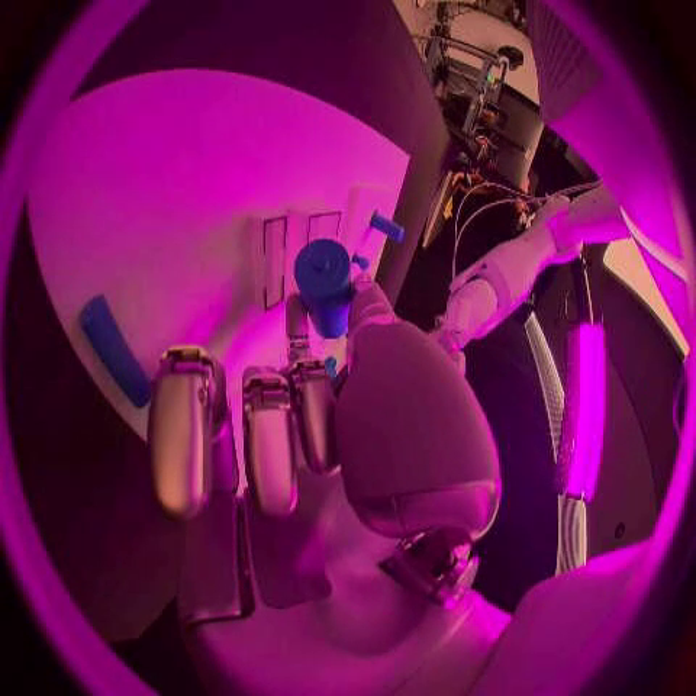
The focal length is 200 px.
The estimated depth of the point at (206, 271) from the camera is 9.4 cm.
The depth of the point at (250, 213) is 10.1 cm.
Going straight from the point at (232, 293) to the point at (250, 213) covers 4.4 cm.
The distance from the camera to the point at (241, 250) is 10.8 cm.
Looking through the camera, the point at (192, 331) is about 9.9 cm away.
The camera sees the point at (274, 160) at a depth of 9.5 cm.
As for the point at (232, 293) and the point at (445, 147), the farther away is the point at (445, 147).
